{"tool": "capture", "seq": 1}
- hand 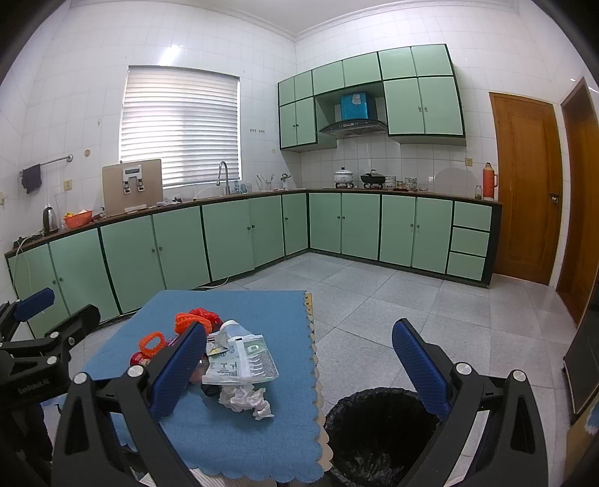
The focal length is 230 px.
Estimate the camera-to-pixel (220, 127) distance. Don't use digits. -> Two thousand two hundred sixty-nine millimetres
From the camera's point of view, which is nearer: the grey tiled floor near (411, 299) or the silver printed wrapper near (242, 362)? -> The silver printed wrapper
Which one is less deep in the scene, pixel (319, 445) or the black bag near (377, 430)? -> Pixel (319, 445)
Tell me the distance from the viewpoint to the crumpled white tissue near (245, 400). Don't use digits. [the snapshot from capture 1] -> Two hundred eighty-five millimetres
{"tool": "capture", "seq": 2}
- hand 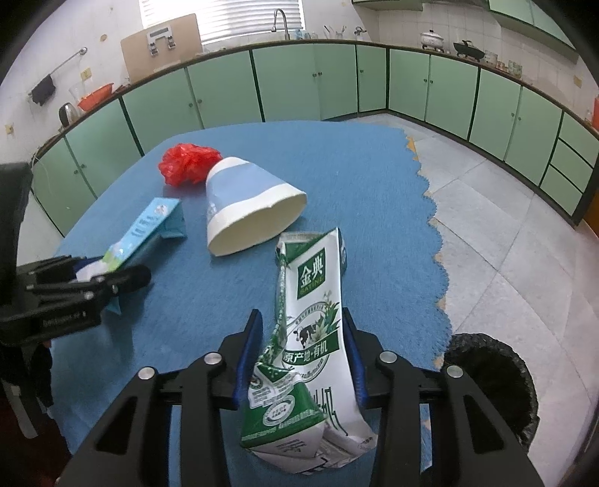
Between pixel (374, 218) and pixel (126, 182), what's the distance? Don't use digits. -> Four hundred forty-two millimetres
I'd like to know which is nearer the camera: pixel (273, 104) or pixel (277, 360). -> Pixel (277, 360)
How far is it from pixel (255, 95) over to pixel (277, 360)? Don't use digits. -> One thousand six hundred ninety-five millimetres
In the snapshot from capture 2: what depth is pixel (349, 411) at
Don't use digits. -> Seventy millimetres
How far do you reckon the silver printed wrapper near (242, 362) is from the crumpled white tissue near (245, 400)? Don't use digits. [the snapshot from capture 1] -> Ninety millimetres
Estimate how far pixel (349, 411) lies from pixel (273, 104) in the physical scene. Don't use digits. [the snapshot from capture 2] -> One thousand seven hundred eighty-two millimetres
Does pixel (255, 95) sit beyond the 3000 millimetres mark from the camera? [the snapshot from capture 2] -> No
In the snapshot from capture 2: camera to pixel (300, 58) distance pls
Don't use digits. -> One thousand two hundred twenty-one millimetres
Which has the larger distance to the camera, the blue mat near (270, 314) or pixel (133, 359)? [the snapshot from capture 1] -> The blue mat near (270, 314)
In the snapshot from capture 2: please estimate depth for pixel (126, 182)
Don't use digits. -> Three hundred thirty-eight millimetres
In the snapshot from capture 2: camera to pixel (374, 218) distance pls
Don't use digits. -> One hundred eighty-four millimetres
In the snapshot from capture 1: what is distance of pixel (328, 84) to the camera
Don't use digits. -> Two thousand two hundred nineteen millimetres
